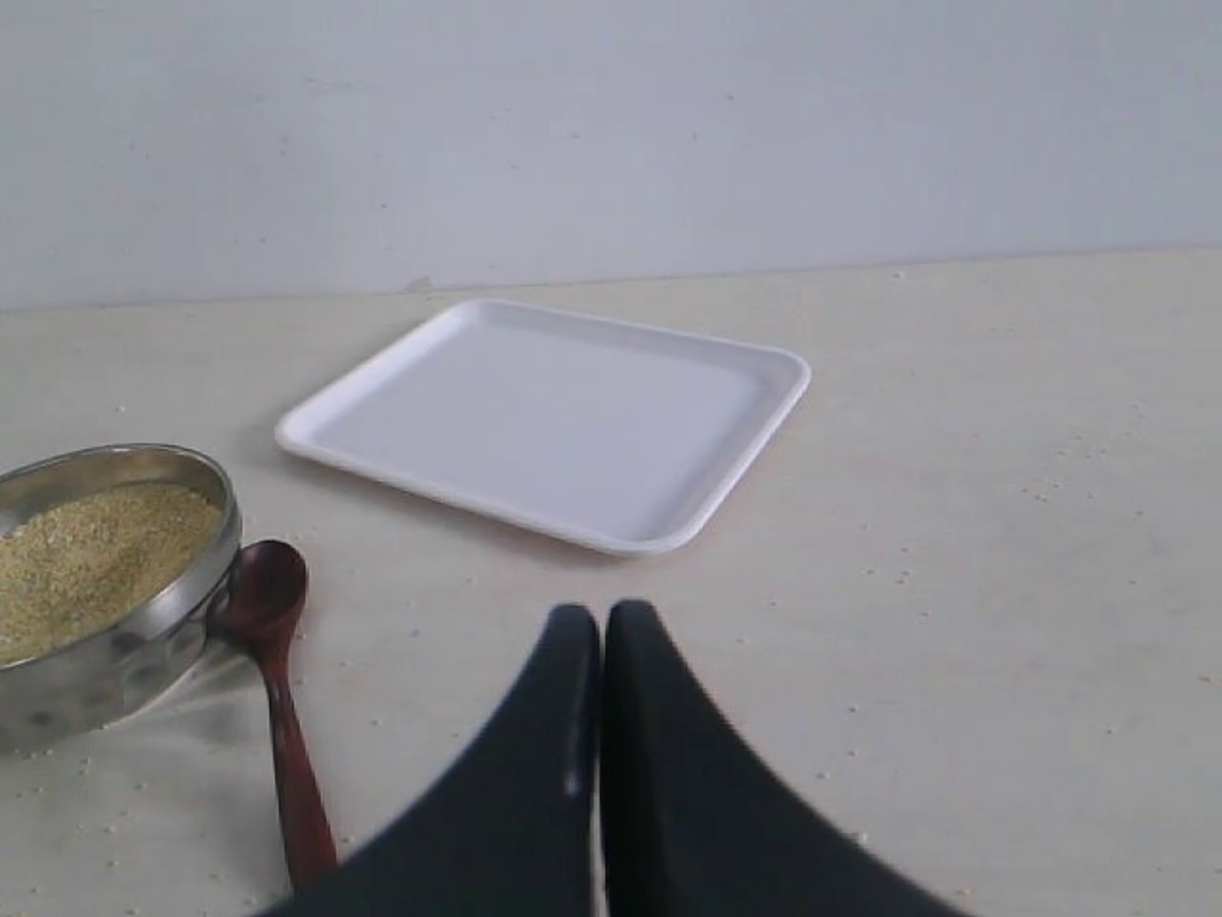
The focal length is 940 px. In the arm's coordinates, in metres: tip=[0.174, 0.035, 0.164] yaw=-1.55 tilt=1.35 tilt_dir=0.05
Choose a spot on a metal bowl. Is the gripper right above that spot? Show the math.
Metal bowl: pixel (73, 688)
Where the gripper would land: below the image
Gap right in the image ≈ -0.198 m
Gap up in the image ≈ 0.138 m
Image right, in the arm's axes = (cos(yaw), sin(yaw)) = (cos(-1.55), sin(-1.55)) = (0.021, -1.000)
Image up, in the arm's axes = (-sin(yaw), cos(yaw)) = (1.000, 0.021)
Move = gap right × image right + gap up × image up = -0.198 × (0.021, -1.000) + 0.138 × (1.000, 0.021) = (0.134, 0.201) m
New position = tip + move = (0.174, 0.035) + (0.134, 0.201) = (0.308, 0.236) m
Length of the move = √(0.134² + 0.201²) = 0.242 m
Lined up (within 0.02 m)? 0.242 ≥ 0.02, so no
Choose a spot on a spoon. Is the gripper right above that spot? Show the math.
Spoon: pixel (264, 606)
Where the gripper would land: below the image
Gap right in the image ≈ -0.165 m
Gap up in the image ≈ 0.207 m
Image right, in the arm's axes = (cos(yaw), sin(yaw)) = (cos(-1.55), sin(-1.55)) = (0.021, -1.000)
Image up, in the arm's axes = (-sin(yaw), cos(yaw)) = (1.000, 0.021)
Move = gap right × image right + gap up × image up = -0.165 × (0.021, -1.000) + 0.207 × (1.000, 0.021) = (0.204, 0.169) m
New position = tip + move = (0.174, 0.035) + (0.204, 0.169) = (0.378, 0.204) m
Length of the move = √(0.204² + 0.169²) = 0.265 m
Lined up (within 0.02 m)? 0.265 ≥ 0.02, so no
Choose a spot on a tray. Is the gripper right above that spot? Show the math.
Tray: pixel (600, 434)
Where the gripper would land: below the image
Gap right in the image ≈ -0.025 m
Gap up in the image ≈ 0.340 m
Image right, in the arm's axes = (cos(yaw), sin(yaw)) = (cos(-1.55), sin(-1.55)) = (0.021, -1.000)
Image up, in the arm's axes = (-sin(yaw), cos(yaw)) = (1.000, 0.021)
Move = gap right × image right + gap up × image up = -0.025 × (0.021, -1.000) + 0.340 × (1.000, 0.021) = (0.339, 0.032) m
New position = tip + move = (0.174, 0.035) + (0.339, 0.032) = (0.513, 0.067) m
Length of the move = √(0.339² + 0.032²) = 0.341 m
Lined up (within 0.02 m)? 0.341 ≥ 0.02, so no
